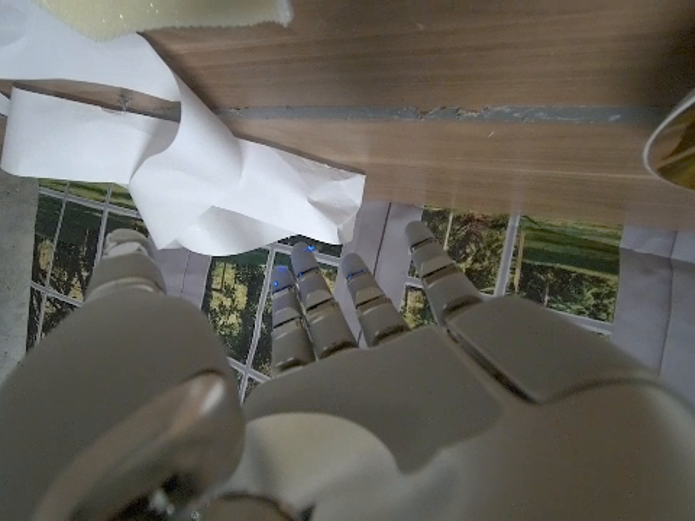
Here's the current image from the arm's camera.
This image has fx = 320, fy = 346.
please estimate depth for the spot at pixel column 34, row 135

around 26.0 cm

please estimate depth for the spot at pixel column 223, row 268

around 54.3 cm

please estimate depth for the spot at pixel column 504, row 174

around 32.3 cm

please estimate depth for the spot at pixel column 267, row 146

around 30.1 cm

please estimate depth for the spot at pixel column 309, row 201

around 32.9 cm

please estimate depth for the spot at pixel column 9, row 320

around 64.1 cm

